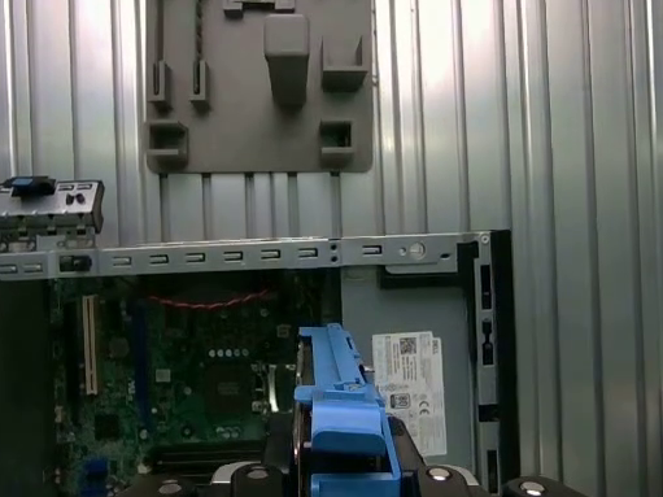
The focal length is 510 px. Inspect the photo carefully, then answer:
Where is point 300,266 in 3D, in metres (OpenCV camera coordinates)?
(-0.019, 0.011, 0.302)

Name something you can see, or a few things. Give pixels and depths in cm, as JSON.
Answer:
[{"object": "white sticker", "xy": [409, 379], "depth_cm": 32.1}]

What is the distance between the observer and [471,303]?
0.318m

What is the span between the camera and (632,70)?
1.622 feet

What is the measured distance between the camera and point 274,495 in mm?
99

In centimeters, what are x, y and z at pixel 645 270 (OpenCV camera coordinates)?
(29.4, 2.1, 49.5)

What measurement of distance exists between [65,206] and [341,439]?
0.290 metres

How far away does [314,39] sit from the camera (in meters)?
0.467

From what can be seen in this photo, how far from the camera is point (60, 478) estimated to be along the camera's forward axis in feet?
1.448

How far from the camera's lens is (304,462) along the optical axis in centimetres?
12.2

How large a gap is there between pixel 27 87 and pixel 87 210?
0.218 m

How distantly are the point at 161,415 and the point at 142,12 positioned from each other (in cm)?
37.2

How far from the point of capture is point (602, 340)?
49.4 cm

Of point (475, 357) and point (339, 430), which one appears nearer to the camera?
point (339, 430)

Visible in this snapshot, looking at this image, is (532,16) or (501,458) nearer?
(501,458)

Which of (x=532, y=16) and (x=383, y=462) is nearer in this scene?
(x=383, y=462)

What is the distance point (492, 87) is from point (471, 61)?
0.031m

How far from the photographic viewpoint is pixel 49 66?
462 mm
